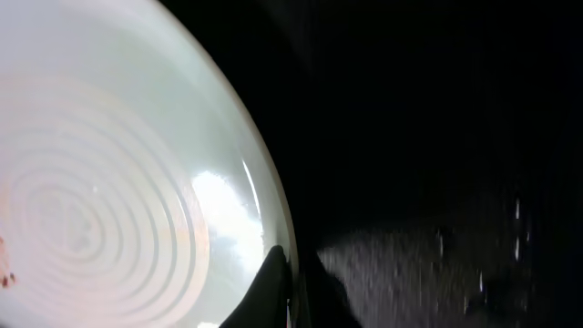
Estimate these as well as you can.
[INFO] the spot at (169, 314) depth from viewpoint (cm): 12.4
[INFO] the spot at (201, 101) depth (cm): 9.5
[INFO] the spot at (199, 224) camera distance (cm): 10.9
[INFO] the spot at (246, 111) compared to the spot at (136, 292), nearer: spot at (246, 111)
[INFO] camera depth of the spot at (368, 254) (cm): 10.2
[INFO] the spot at (484, 198) distance from viewpoint (cm): 9.0
